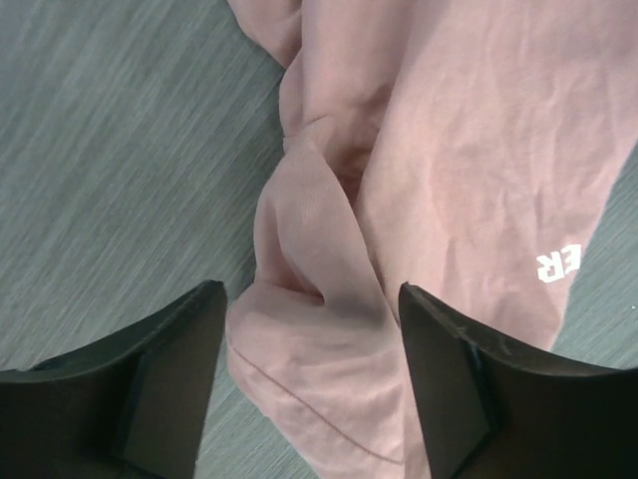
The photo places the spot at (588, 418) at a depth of 2.0 inches.
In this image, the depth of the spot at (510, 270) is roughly 7.3 inches.
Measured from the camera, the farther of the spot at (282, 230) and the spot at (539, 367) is the spot at (282, 230).
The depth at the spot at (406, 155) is 6.6 inches.
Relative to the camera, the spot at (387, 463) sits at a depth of 7.1 inches.
